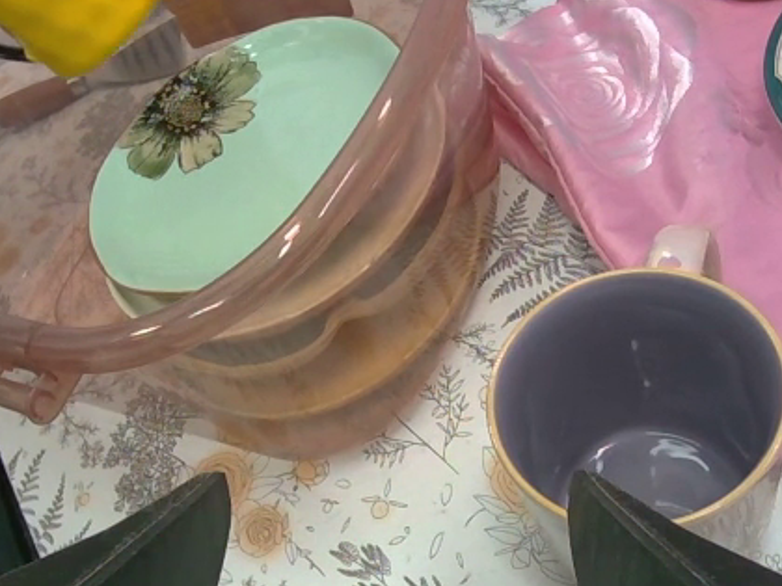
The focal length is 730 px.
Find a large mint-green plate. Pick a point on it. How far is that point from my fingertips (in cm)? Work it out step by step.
Where the fingertips would meet: at (396, 491), depth ≈ 14.9 cm
Large mint-green plate: at (168, 231), depth ≈ 39.6 cm
Forward = object depth - fingertip depth = 39.6 - 14.9 = 24.7 cm
Right of the fingertips ≈ -12.6 cm
Down from the fingertips ≈ -10.9 cm
Distance = sqrt(forward^2 + right^2 + down^2) = sqrt(24.7^2 + (-12.6)^2 + (-10.9)^2) = 29.8 cm
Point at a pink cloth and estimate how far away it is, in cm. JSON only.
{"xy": [632, 95], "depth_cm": 40.8}
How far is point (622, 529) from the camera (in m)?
0.11
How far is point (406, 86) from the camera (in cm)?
24.5
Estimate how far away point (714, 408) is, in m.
0.26
